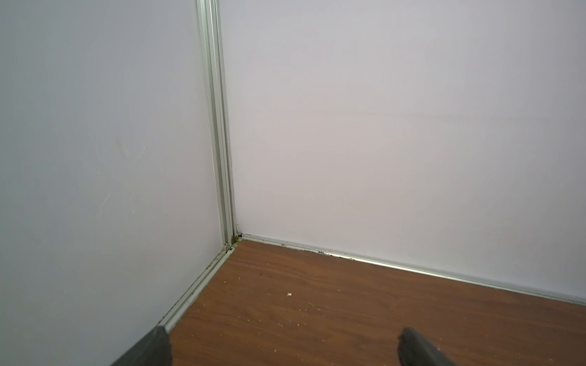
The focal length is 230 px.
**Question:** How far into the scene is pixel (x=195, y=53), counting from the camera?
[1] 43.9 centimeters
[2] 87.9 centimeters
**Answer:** [1]

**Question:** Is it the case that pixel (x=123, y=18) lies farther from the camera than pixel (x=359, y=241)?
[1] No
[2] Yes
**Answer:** [1]

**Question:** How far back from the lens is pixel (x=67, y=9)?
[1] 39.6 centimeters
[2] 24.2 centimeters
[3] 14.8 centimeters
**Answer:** [2]

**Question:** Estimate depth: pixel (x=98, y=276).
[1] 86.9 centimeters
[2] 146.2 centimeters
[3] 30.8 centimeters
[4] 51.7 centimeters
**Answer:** [3]

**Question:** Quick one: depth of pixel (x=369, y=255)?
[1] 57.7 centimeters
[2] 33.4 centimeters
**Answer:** [1]

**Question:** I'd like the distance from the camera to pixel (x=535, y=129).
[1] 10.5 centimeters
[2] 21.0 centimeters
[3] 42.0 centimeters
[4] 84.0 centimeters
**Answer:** [3]

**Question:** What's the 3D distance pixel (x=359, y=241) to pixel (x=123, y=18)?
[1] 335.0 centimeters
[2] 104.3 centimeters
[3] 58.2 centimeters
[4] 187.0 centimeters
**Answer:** [3]

